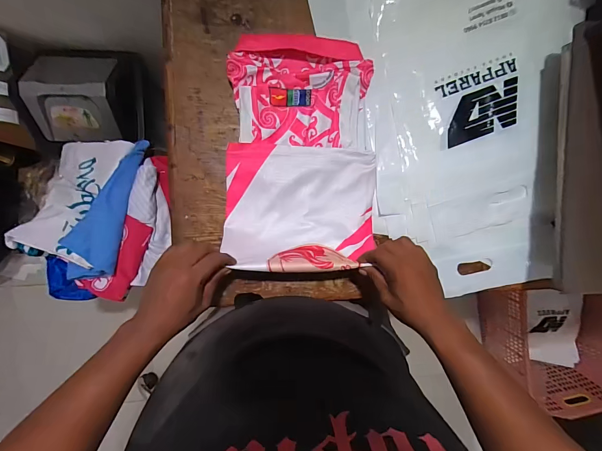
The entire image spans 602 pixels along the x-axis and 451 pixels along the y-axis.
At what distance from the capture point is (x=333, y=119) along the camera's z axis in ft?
1.813

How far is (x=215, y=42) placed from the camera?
0.538 meters

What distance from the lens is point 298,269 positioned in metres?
0.471

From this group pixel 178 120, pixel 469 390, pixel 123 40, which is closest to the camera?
pixel 469 390

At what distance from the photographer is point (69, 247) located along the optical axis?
25.78 inches

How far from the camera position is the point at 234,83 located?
529mm

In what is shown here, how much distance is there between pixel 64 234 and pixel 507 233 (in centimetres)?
88.9

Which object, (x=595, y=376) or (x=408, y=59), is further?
(x=595, y=376)

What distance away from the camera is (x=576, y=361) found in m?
1.297

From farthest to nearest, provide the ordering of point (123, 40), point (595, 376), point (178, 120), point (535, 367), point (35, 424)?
point (535, 367) > point (595, 376) > point (123, 40) > point (178, 120) > point (35, 424)

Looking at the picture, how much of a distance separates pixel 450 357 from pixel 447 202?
0.962ft

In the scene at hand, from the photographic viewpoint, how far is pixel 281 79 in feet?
1.777

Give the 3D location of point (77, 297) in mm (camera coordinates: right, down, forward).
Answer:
(-533, 171, 755)

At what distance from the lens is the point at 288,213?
21.65 inches

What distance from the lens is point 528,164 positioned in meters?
0.562

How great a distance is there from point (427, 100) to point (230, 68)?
344 mm

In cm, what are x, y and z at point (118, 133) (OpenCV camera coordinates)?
(-47.3, -23.8, 82.5)

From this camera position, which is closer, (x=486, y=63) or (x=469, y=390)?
(x=469, y=390)

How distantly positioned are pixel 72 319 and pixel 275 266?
1.446m

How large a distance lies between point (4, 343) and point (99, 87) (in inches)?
47.88

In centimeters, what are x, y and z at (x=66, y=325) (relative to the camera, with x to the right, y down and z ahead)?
(-105.6, 45.1, 143.1)

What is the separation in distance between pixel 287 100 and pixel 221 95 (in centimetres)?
11.5

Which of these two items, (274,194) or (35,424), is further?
(274,194)
